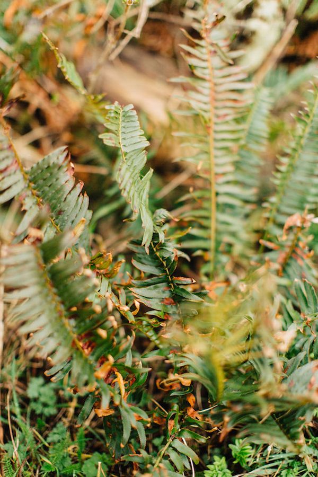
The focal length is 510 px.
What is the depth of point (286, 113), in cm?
97.3
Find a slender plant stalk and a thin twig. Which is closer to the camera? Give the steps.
Slender plant stalk: at (212, 166), depth ≈ 74.2 cm
Thin twig: at (10, 429), depth ≈ 64.0 cm
Comparison: 64.0 < 74.2
Closer: thin twig
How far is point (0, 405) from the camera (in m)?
0.678
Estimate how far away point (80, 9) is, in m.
0.897
